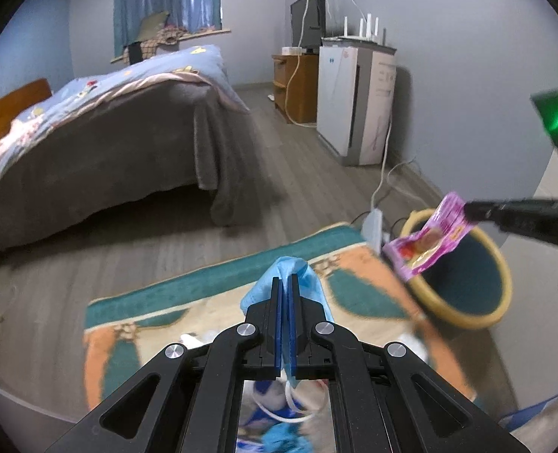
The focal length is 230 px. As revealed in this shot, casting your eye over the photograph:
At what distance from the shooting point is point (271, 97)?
6.935ft

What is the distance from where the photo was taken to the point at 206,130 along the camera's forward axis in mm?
582

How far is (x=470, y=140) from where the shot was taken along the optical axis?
1.811 feet

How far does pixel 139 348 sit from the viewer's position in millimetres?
250

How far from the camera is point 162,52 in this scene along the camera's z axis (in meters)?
2.00

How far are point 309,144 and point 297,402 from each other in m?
1.24

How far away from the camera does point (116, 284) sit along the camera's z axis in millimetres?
583

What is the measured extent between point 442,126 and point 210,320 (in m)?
0.96

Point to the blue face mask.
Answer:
(286,279)

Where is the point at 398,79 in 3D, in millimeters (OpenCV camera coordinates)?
(551, -689, 808)

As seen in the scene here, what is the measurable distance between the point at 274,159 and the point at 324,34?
2.752 ft

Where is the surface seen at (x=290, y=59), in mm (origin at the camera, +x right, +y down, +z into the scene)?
(62, -1051, 1184)

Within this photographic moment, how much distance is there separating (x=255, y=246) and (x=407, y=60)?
1.02 m

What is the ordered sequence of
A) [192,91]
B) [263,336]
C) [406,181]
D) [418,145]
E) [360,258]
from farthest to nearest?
[406,181]
[418,145]
[192,91]
[360,258]
[263,336]

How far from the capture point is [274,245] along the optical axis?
0.70m

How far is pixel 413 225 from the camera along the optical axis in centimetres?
36.7

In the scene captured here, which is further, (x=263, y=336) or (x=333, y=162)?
(x=333, y=162)

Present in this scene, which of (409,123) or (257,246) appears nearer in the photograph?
(257,246)
